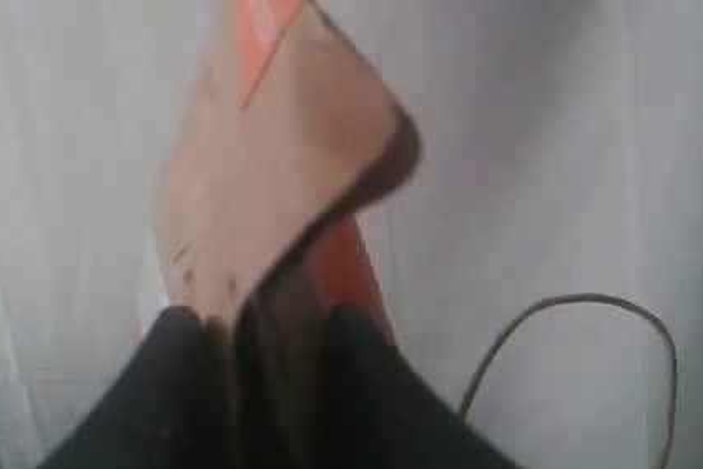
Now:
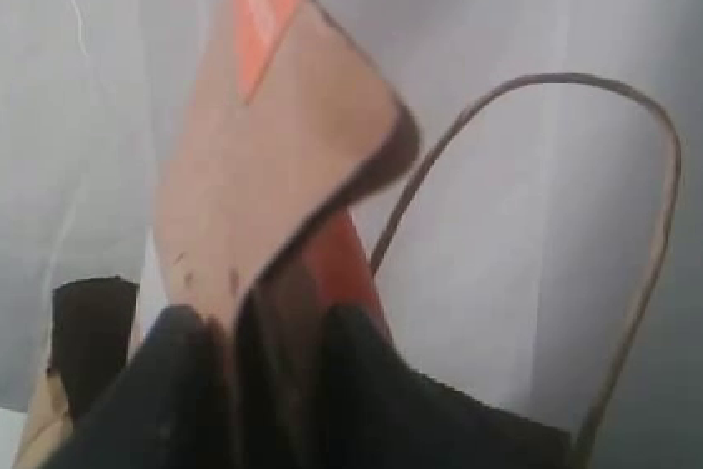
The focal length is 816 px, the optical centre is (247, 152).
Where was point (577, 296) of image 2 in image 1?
[686, 428]
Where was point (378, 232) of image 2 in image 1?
[485, 373]
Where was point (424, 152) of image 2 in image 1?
[518, 299]
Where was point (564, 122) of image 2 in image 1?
[646, 267]
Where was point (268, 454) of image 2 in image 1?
on the gripper
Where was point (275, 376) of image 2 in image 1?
on the gripper
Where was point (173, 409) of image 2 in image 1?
on the gripper
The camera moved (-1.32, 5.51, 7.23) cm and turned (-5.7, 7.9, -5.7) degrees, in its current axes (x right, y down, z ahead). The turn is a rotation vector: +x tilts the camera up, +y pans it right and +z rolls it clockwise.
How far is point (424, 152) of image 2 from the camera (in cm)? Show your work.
Same point in image 1: (518, 299)
Lens distortion: small
Corrected for the turn = (518, 299) rotated by (5.7, -7.9, 5.7) degrees = (384, 232)
Disparity in y = 232 − 152 = 80 px
Pixels from centre = 232 − 152 = 80 px
Depth = (focal length × move down − pixels from centre × move ahead) / disparity = (816 × 5.51 − 80 × 7.23) / 80 = (4496.16 − 578.4) / 80 = 3917.76 / 80 = 49.0 cm
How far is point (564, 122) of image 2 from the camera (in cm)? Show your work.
Same point in image 1: (646, 267)
Lens distortion: small
Corrected for the turn = (646, 267) rotated by (5.7, -7.9, 5.7) degrees = (503, 212)
Disparity in y = 212 − 122 = 90 px
Pixels from centre = 212 − 152 = 60 px
Depth = (focal length × move down − pixels from centre × move ahead) / disparity = (816 × 5.51 − 60 × 7.23) / 90 = (4496.16 − 433.8) / 90 = 4062.36 / 90 = 45.1 cm
